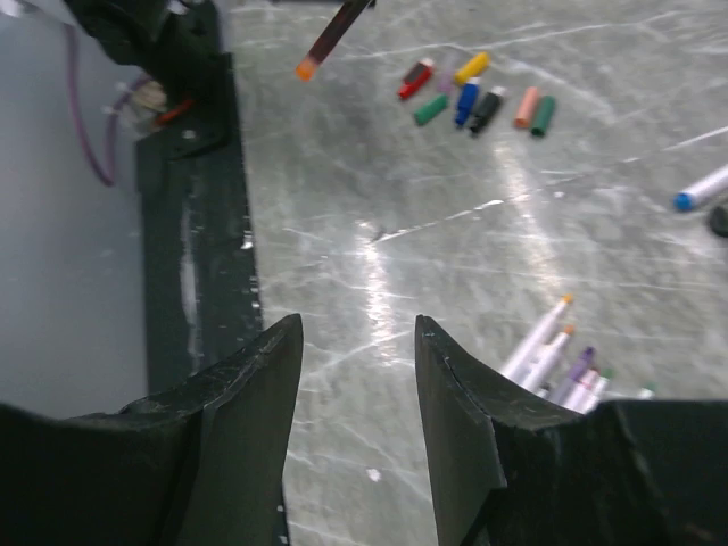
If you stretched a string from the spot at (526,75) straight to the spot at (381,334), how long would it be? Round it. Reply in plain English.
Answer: The segment joining the spot at (526,75) and the spot at (381,334) has a length of 24 cm.
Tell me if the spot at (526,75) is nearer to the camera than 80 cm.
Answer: Yes
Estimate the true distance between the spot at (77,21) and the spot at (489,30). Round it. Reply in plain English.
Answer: As the crow flies, the spot at (77,21) to the spot at (489,30) is 35 cm.
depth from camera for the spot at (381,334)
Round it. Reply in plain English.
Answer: The camera's distance to the spot at (381,334) comes out to 34 cm.
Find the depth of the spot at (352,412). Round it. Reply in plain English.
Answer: The range from the camera to the spot at (352,412) is 33 cm.
